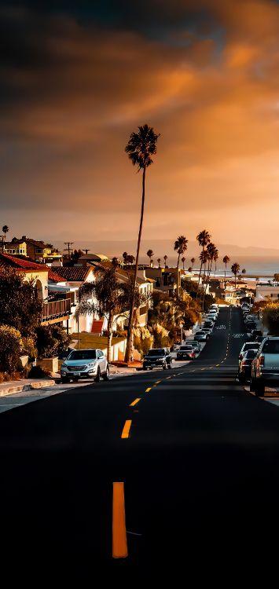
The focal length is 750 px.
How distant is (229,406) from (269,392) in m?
7.34

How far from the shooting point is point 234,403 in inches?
814

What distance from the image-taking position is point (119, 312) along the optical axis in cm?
6462

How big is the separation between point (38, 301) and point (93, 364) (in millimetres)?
8753

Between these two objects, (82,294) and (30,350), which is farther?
(82,294)

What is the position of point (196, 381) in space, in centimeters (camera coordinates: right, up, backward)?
(257, -394, -3378)

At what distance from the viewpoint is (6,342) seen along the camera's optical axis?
33.2 m

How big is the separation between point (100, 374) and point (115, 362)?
28288 mm

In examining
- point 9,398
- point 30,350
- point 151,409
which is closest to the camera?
point 151,409

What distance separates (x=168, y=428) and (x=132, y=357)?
54.1 metres

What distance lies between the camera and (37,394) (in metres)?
26.3

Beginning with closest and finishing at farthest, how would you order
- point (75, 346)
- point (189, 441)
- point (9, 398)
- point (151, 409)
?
point (189, 441) → point (151, 409) → point (9, 398) → point (75, 346)

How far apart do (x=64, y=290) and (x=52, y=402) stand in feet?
154

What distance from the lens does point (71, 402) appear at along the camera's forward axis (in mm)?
21344

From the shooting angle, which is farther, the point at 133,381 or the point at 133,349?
the point at 133,349

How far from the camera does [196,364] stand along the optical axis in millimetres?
72875

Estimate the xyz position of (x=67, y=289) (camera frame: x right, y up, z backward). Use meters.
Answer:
(-6.33, 0.45, -65.25)

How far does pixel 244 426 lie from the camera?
14.9 meters

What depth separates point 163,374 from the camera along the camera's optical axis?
4578cm

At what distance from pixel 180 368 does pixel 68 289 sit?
12107 mm

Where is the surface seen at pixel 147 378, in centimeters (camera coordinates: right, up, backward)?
(40, -435, -3838)

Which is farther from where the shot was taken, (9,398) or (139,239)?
(139,239)

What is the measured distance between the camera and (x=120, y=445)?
12.3 m
